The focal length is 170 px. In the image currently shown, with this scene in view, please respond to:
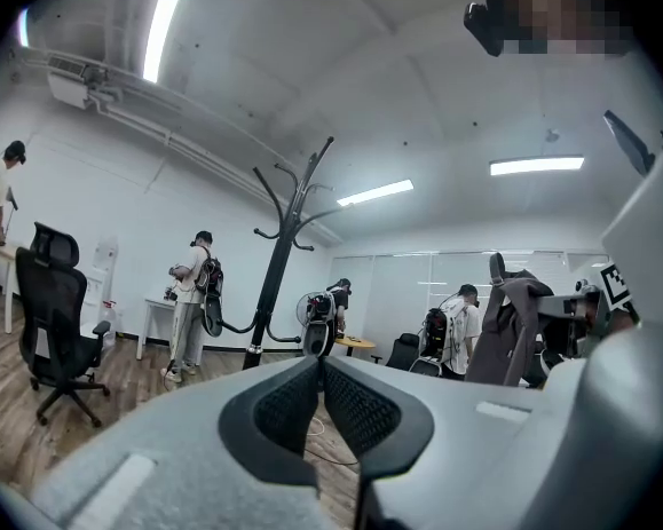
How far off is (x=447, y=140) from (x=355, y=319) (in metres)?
3.484

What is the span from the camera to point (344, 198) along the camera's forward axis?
2723 millimetres

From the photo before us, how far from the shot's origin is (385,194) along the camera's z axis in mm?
2408

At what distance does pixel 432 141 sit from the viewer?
2.202 m

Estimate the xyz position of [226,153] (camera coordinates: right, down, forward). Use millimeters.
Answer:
(-1769, -1933, 2380)

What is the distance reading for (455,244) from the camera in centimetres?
276.7

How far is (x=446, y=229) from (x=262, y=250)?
3.522 metres

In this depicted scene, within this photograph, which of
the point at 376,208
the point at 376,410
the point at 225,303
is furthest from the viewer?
the point at 376,208

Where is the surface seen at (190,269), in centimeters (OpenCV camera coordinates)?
(-140.8, 3.5, 142.4)

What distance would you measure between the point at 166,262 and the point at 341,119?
11.228 feet

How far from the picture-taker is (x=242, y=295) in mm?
2812

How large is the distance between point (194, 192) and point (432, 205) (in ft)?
14.451

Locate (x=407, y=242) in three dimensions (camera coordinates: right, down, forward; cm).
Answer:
(150.5, -46.2, 330.9)

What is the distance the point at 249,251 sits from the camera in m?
2.958

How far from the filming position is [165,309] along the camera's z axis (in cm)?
186.6

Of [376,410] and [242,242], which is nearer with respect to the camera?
[376,410]

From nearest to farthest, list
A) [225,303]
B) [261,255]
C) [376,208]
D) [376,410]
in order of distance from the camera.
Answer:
[376,410] < [225,303] < [261,255] < [376,208]

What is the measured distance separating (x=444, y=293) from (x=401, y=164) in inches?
93.65

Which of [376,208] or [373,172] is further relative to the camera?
[376,208]

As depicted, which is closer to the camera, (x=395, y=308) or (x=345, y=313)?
(x=395, y=308)

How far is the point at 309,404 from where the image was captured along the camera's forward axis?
0.086m

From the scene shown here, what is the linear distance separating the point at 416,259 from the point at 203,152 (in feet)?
12.783

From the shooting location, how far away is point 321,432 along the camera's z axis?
3.857ft
